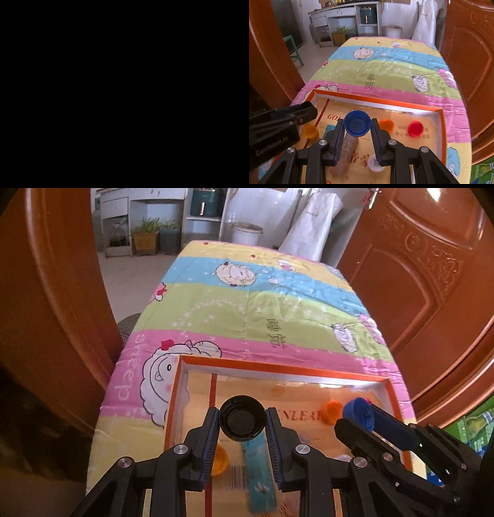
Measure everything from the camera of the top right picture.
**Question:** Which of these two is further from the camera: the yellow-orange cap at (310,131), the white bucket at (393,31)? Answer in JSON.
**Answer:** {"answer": "white bucket"}

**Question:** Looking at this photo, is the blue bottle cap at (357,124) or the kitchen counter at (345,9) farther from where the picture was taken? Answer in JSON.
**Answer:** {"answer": "kitchen counter"}

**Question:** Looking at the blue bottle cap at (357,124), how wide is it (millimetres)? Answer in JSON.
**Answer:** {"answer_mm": 31}

